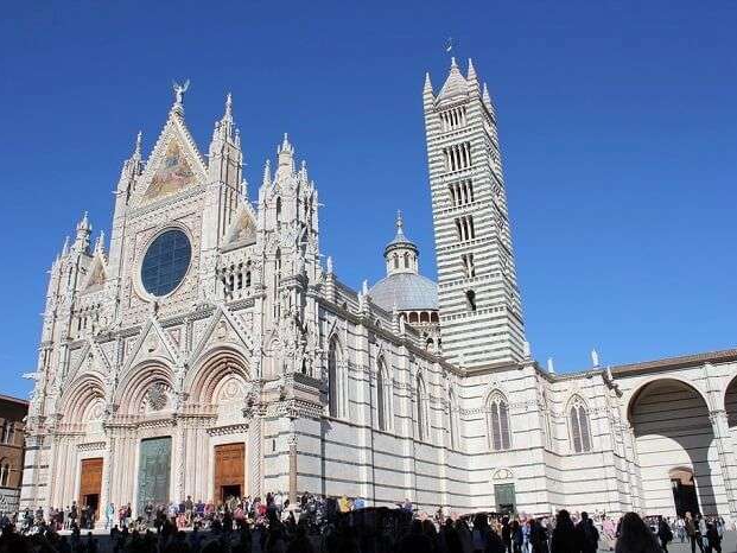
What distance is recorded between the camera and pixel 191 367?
30339 mm

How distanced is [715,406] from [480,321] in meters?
14.0

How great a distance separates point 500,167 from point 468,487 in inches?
817

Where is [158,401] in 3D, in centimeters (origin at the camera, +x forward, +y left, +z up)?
(3188, 925, -552)

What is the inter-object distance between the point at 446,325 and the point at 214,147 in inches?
681

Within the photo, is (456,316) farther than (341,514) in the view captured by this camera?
Yes

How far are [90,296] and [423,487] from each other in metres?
19.1

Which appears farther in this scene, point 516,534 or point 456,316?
point 456,316

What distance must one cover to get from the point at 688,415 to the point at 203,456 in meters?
31.5

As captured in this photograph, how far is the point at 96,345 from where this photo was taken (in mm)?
34151

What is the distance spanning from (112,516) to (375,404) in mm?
12161

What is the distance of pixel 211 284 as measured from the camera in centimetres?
3183

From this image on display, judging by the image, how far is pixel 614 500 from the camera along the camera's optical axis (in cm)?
3931

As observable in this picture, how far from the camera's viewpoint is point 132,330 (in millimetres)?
33409

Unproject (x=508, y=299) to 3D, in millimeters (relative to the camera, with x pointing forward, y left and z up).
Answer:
(43021, -8240, -1363)

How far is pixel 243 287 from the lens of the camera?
3115 cm

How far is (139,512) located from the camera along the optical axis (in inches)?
1206

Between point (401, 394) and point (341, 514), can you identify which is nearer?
point (341, 514)

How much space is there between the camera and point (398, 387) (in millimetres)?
35912

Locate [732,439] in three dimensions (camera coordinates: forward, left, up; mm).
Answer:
(44112, -21847, -9788)

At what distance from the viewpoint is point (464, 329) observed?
42906 millimetres

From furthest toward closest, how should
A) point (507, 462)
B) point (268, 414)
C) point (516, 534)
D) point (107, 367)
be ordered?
point (507, 462)
point (107, 367)
point (268, 414)
point (516, 534)

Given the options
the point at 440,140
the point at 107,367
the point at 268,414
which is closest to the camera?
the point at 268,414
